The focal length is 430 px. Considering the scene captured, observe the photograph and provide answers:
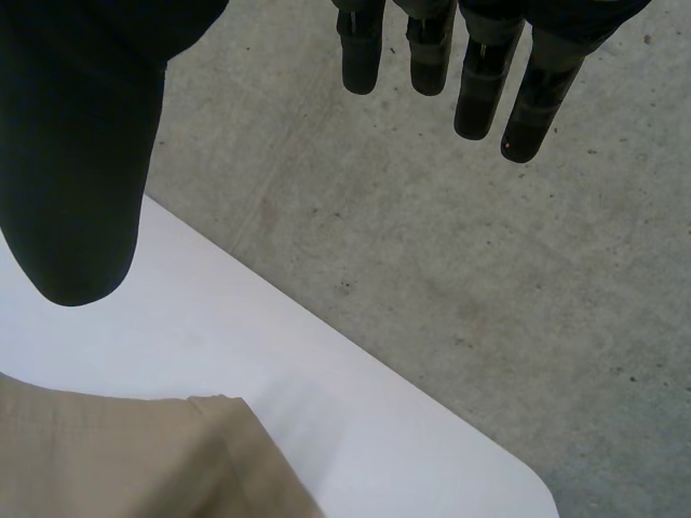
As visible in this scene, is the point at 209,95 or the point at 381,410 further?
the point at 209,95

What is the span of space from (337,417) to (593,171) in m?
0.48

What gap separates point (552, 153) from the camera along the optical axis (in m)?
0.60

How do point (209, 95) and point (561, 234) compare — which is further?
point (209, 95)

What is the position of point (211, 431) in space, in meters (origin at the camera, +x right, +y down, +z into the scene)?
(-0.117, 0.157, 0.378)

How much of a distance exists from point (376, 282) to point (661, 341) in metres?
0.42

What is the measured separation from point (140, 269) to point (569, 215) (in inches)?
23.70

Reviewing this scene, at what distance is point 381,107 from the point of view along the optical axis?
65.6 centimetres

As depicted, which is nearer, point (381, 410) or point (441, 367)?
point (381, 410)

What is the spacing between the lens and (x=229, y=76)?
710 mm

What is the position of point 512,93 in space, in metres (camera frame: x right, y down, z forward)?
(0.243, -0.231, 0.603)

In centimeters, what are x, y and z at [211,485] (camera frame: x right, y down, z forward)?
(-10.4, 18.4, 33.7)

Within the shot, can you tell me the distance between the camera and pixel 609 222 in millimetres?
600

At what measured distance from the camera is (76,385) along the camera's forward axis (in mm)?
354

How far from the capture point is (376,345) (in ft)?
2.36

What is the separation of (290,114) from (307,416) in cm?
46.6

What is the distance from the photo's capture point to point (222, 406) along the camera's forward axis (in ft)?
1.35

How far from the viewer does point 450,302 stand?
67.5 centimetres

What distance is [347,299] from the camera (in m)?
0.72

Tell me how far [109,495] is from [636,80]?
2.425 ft

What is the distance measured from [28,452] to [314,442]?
0.833 ft
